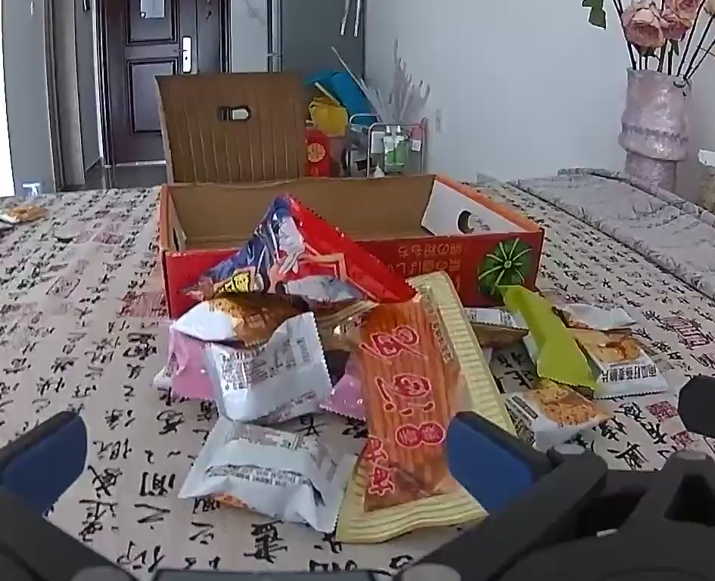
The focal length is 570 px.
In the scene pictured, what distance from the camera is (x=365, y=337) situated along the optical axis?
1.050 ft

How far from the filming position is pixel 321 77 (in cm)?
293.3

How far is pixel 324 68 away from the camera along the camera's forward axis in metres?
3.11

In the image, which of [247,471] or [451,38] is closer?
[247,471]

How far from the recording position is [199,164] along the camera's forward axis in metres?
1.32

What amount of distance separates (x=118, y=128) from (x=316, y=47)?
90.66 inches

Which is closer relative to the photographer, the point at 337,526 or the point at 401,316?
the point at 337,526

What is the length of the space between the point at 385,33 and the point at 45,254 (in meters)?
2.58

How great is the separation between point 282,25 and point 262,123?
192.5 centimetres

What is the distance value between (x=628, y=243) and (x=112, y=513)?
0.67 m

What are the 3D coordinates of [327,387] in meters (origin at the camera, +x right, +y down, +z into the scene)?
(-0.017, 0.058, 0.335)

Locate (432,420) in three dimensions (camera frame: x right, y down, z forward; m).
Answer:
(0.039, 0.066, 0.283)

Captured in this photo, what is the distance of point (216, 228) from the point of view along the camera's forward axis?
0.61m

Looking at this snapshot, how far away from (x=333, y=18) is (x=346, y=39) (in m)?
0.15

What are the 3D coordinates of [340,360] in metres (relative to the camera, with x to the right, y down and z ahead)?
(-0.011, 0.045, 0.366)

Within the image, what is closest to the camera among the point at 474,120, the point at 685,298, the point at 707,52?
the point at 685,298

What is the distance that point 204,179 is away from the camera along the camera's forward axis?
4.383 ft

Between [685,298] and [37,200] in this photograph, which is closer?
[685,298]

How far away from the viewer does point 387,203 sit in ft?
2.17

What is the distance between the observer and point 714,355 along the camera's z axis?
1.382 ft

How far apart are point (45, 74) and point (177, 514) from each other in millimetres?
3617

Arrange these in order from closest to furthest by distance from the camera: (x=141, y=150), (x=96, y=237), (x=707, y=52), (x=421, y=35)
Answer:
(x=96, y=237), (x=707, y=52), (x=421, y=35), (x=141, y=150)

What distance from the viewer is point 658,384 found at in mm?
366
